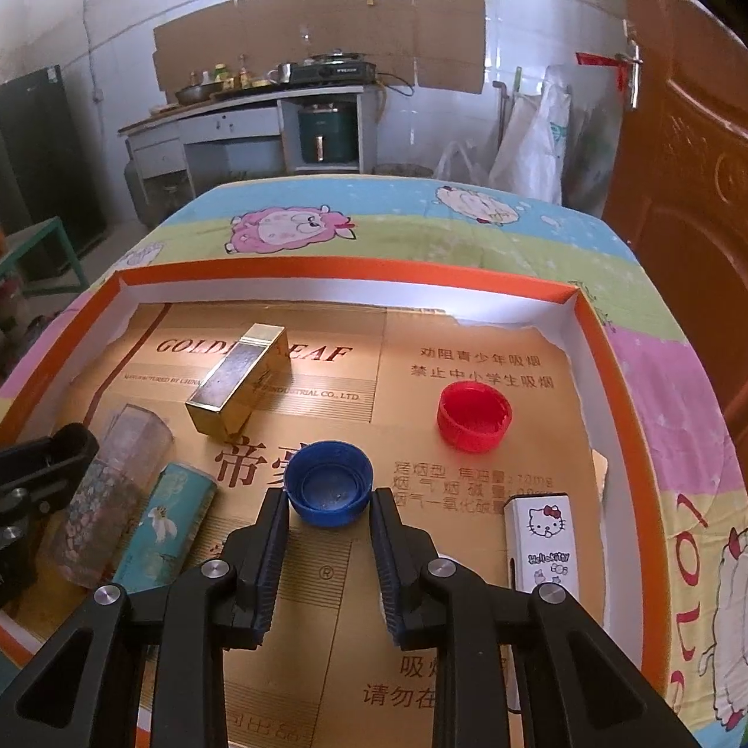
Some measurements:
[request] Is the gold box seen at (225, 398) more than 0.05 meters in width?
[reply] no
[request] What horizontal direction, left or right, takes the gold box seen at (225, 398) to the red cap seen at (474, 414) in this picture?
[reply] right
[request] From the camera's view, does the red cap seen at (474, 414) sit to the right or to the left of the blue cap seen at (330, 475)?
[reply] right
